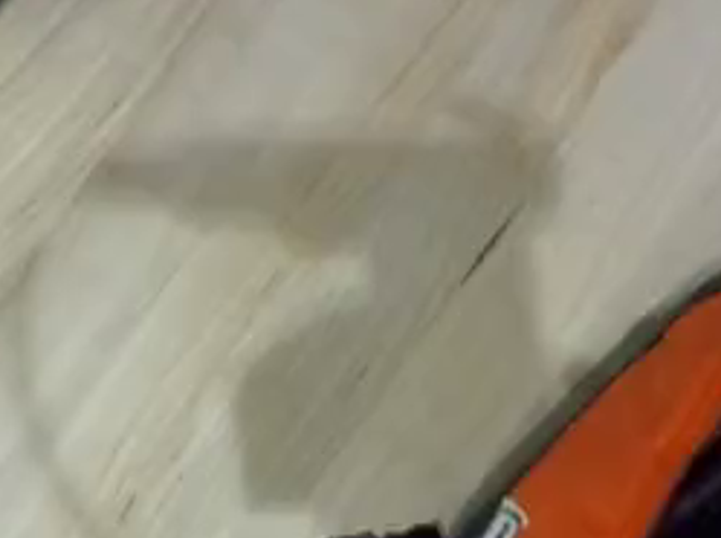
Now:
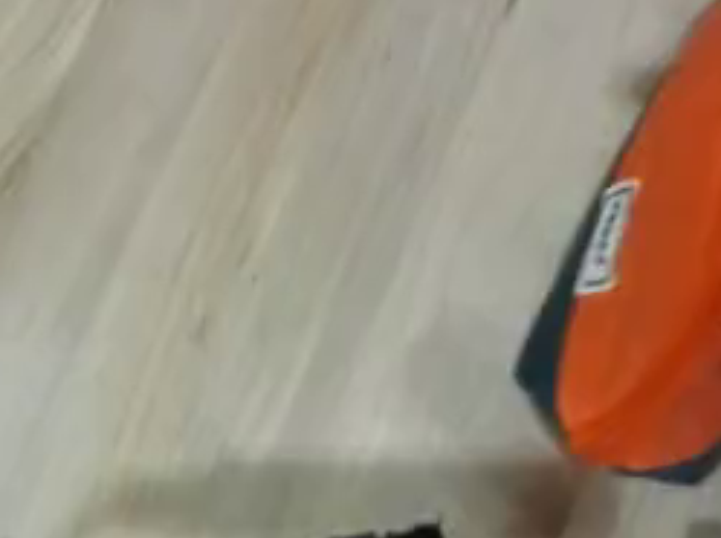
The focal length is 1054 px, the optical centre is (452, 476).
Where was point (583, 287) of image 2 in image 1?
out of view
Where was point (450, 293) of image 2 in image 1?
[350, 525]
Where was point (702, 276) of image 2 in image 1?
out of view
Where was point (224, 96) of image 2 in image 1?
[184, 301]
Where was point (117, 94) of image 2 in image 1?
[84, 276]
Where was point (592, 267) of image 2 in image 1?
out of view
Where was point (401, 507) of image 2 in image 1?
out of view
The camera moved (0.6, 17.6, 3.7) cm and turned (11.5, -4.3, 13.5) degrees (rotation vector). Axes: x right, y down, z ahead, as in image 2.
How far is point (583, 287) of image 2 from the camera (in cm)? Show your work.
Match in image 1: out of view, so can't triangulate
Depth by eye ~ 34.6 cm
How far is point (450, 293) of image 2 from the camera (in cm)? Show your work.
Match in image 1: (350, 525)
Lens distortion: small
Corrected for the turn = (350, 525) rotated by (-11.5, 4.3, -13.5) degrees = (467, 753)
Shift in y = 753 - 293 = 460 px
Pixels from centre = 753 - 476 = 277 px
Depth = (focal length * move down - pixels from centre * move ahead) / shift = (1054 * 17.6 - 277 * 3.7) / 460 = (18550.4 - 1024.9) / 460 = 17525.5 / 460 = 38.1 cm
